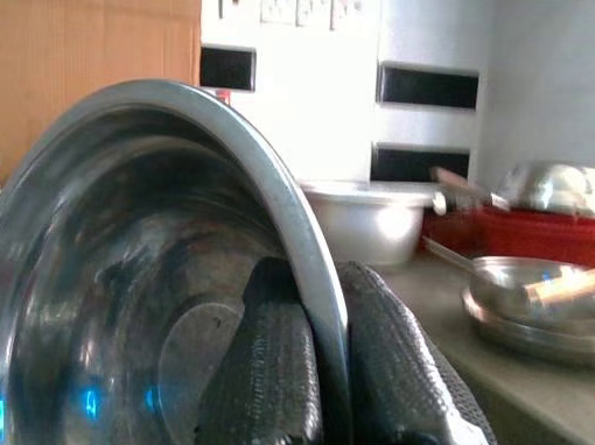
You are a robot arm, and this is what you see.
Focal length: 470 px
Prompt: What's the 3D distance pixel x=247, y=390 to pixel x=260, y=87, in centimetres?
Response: Roughly 106.0 centimetres.

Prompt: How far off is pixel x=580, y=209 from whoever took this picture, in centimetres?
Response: Roughly 73.6 centimetres.

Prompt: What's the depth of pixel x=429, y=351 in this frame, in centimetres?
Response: Roughly 6.6 centimetres.

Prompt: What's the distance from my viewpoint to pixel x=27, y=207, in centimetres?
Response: Roughly 14.6 centimetres.

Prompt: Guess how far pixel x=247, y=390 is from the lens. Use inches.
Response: Roughly 2.3 inches.

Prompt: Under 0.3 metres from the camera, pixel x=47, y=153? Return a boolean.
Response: True

